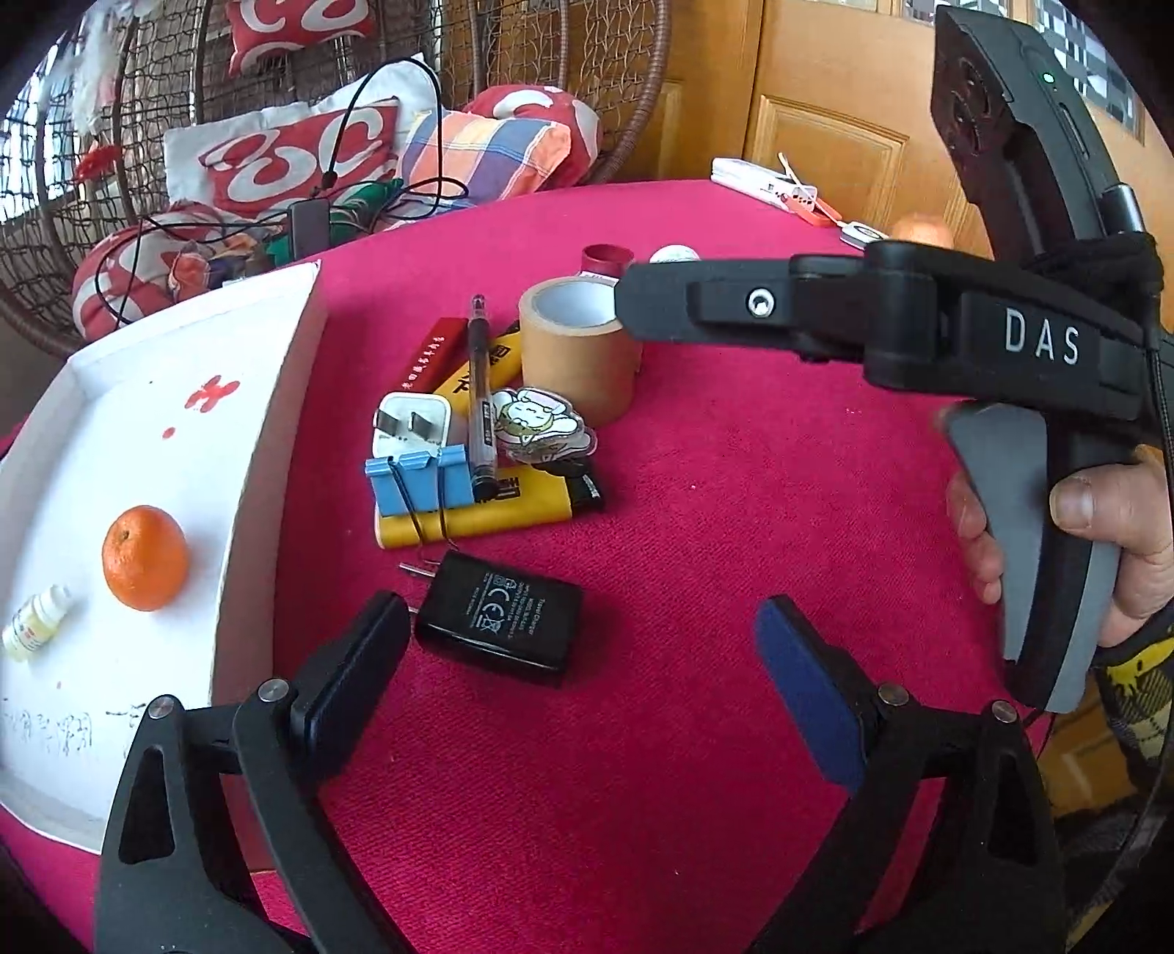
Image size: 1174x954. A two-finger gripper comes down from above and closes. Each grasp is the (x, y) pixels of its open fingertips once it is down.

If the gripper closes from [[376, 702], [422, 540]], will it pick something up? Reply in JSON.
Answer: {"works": false, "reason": "slips"}

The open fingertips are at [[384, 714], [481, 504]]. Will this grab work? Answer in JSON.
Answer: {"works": false, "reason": "blocked"}

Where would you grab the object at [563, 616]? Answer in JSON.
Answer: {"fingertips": [[476, 710], [530, 556]]}

